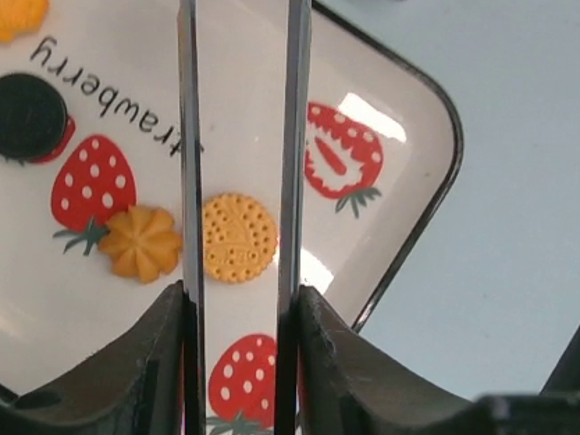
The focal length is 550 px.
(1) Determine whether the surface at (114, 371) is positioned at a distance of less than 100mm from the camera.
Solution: yes
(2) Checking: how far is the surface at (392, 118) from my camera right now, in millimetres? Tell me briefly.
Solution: The distance between the lens and the surface at (392, 118) is 312mm.
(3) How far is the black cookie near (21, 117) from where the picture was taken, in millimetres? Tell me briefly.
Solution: The z-distance from the camera to the black cookie near (21, 117) is 276mm.
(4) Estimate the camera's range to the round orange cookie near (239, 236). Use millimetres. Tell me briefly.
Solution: The depth of the round orange cookie near (239, 236) is 287mm.
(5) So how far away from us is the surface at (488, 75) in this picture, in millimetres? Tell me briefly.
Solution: The estimated depth of the surface at (488, 75) from the camera is 325mm.
